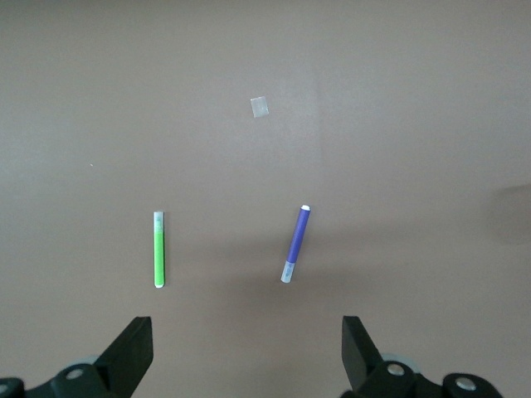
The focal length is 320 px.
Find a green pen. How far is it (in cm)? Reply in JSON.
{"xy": [158, 215], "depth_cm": 54.1}
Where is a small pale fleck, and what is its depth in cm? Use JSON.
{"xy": [259, 104], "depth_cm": 51.2}
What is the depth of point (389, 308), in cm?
52.9
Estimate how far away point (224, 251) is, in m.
0.541
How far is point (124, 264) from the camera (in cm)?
55.8
